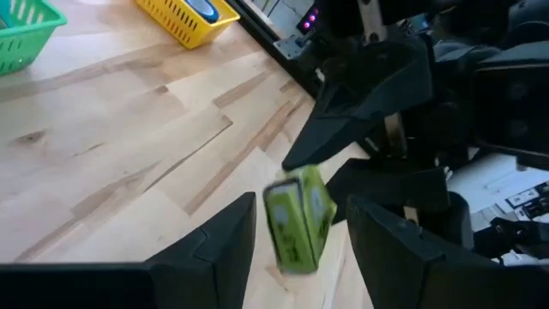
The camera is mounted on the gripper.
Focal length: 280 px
How far forward must the end effector still travel before its fingertips come level with the green basket seen at column 37, row 17 (millimeters)?
Answer: 179mm or so.
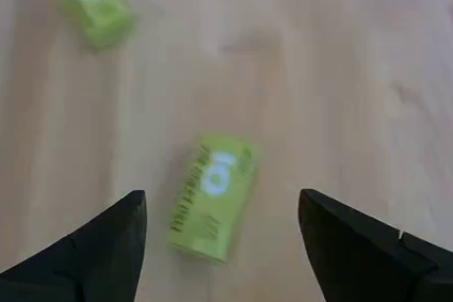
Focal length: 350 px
How far forward must the end effector still travel before its fingertips come level with the small yellow-green box seen at column 99, row 11 (millimeters)?
Answer: 115mm or so.
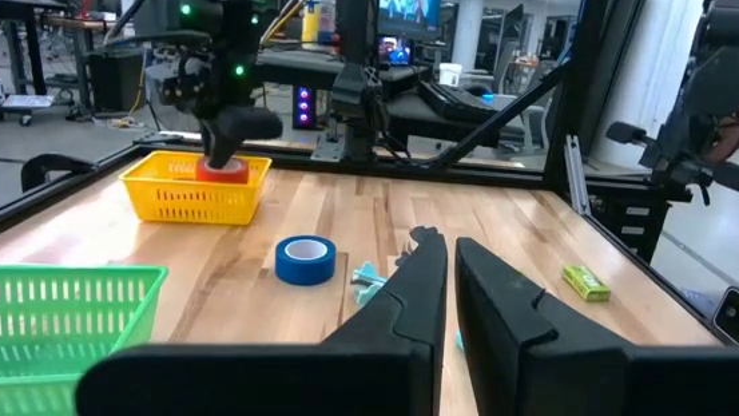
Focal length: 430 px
How far forward must the end effector still travel before its fingertips come level with the green basket seen at column 64, row 315 (millimeters)?
Answer: 188mm or so.
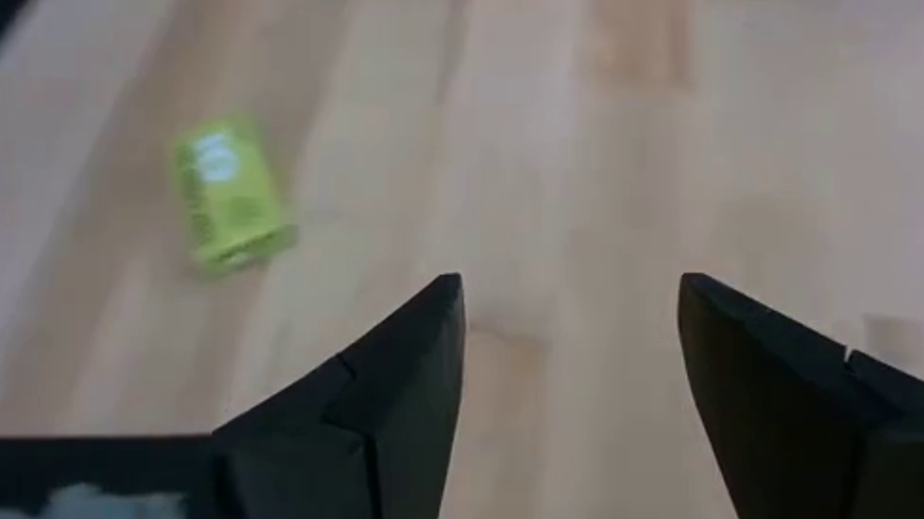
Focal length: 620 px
How far forward must the end effector still travel before its fingertips come level with the small green staple box seen at column 241, row 226 (millimeters)?
Answer: 73mm or so.
